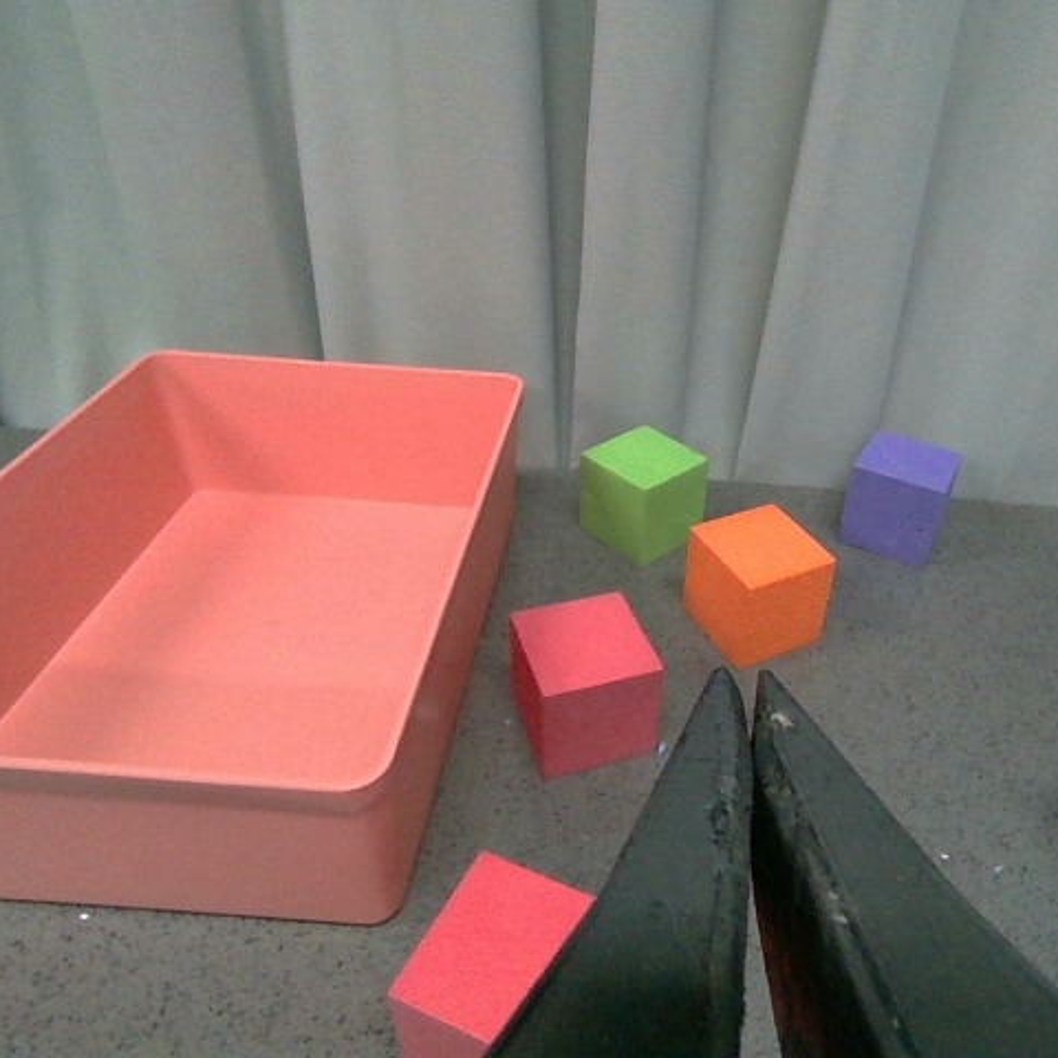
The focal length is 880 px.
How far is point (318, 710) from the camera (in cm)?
45.8
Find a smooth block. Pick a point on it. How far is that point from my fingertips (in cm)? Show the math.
Where the fingertips would meet: pixel (738, 702), depth ≈ 10.2 cm
Smooth block: pixel (589, 673), depth ≈ 40.9 cm
Forward = object depth - fingertip depth = 40.9 - 10.2 = 30.7 cm
Right of the fingertips ≈ -3.8 cm
Down from the fingertips ≈ 4.2 cm
Distance = sqrt(forward^2 + right^2 + down^2) = sqrt(30.7^2 + (-3.8)^2 + 4.2^2) = 31.2 cm
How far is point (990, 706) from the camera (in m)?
0.494
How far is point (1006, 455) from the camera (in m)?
0.648
